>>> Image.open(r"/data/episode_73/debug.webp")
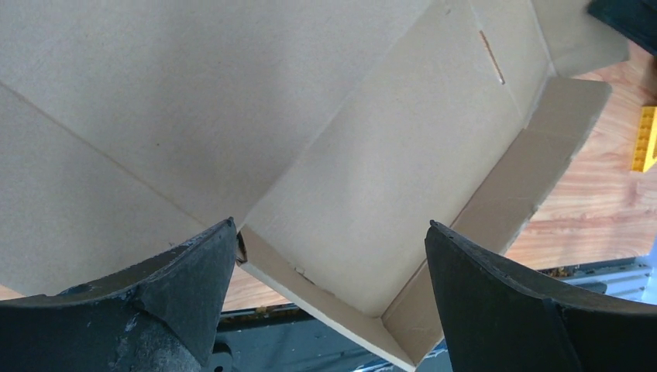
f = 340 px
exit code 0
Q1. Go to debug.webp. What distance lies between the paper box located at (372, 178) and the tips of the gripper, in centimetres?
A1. 13.2cm.

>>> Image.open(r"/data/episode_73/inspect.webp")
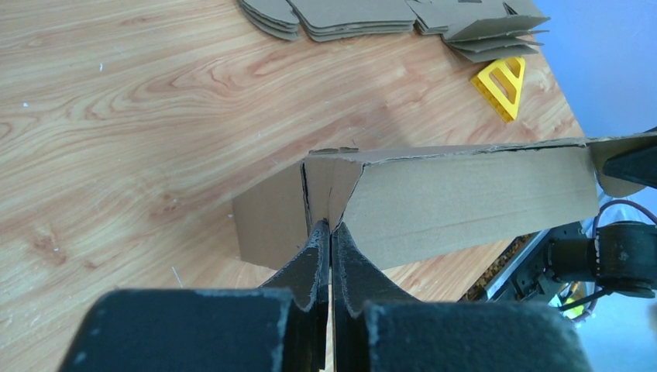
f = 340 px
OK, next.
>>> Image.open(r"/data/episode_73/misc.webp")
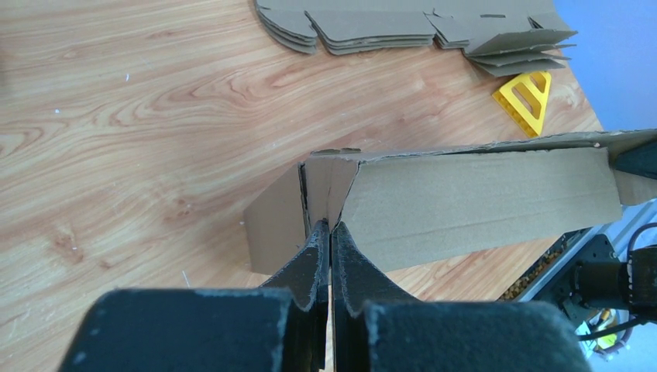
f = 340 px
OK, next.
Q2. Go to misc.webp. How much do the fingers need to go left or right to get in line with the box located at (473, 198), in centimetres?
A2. Right: 8.5cm.

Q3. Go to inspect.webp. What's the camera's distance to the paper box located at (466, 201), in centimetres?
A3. 20.5cm.

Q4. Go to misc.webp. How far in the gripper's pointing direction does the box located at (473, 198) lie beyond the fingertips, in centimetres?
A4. 4.2cm.

